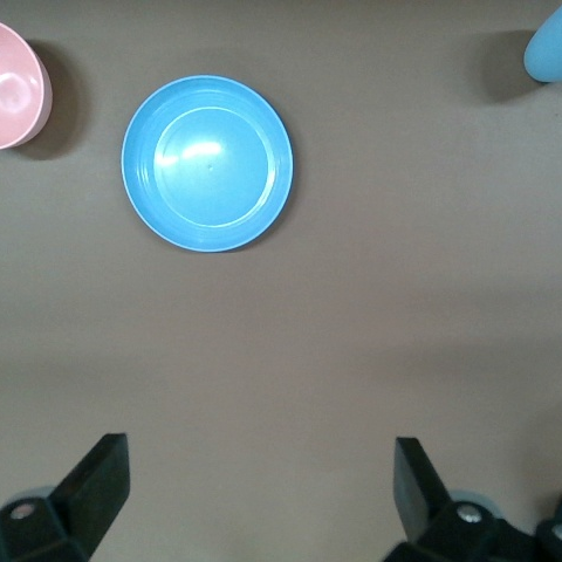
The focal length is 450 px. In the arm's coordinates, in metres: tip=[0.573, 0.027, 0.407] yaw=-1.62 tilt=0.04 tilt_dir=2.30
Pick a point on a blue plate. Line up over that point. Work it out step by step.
Blue plate: at (207, 155)
Going straight down, the gripper lands at: (294, 282)
Gap right in the picture: about -0.101 m
Gap up in the picture: about 0.155 m
Picture right, in the arm's axes = (cos(yaw), sin(yaw)) = (cos(-1.62), sin(-1.62)) = (-0.049, -0.999)
Picture up, in the arm's axes = (-sin(yaw), cos(yaw)) = (0.999, -0.049)
Move = gap right * picture right + gap up * picture up = -0.101 * (-0.049, -0.999) + 0.155 * (0.999, -0.049) = (0.160, 0.093) m
Target = tip + move = (0.573, 0.027) + (0.160, 0.093) = (0.733, 0.120) m
Distance to move = sqrt(0.160^2 + 0.093^2) = 0.185 m
Already lined up (within 0.02 m)? 0.185 >= 0.02, so no
